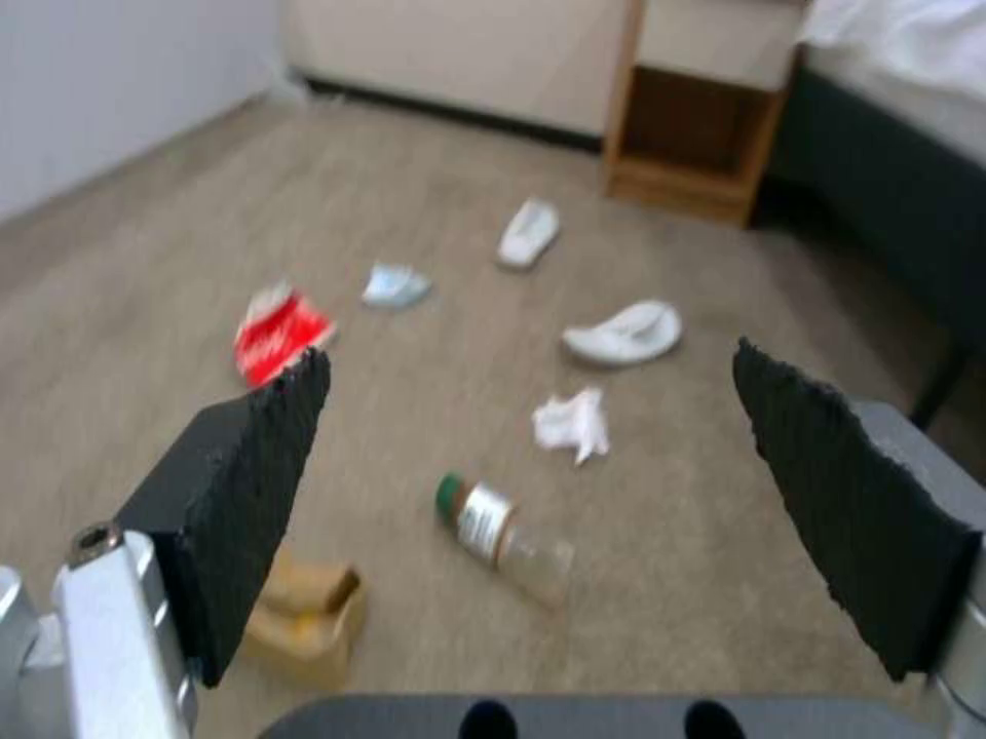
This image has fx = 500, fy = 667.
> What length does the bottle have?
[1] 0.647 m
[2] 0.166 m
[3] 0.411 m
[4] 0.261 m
[2] 0.166 m
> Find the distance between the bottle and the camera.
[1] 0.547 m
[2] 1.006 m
[1] 0.547 m
